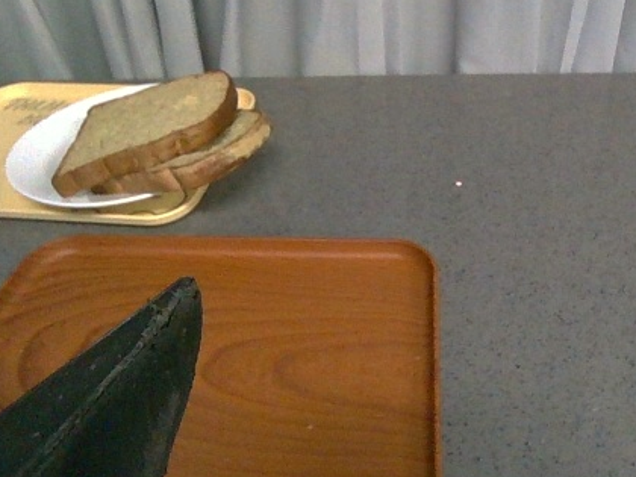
With the gripper as reference, the brown tray located at x=312, y=418 sits to the left.
The approach-axis offset between the TCP and the brown tray located at x=312, y=418 is 14.6 cm.
In the tool frame, the up-or-down offset from the tool line to the brown tray located at x=312, y=418 is 22.8 cm down.
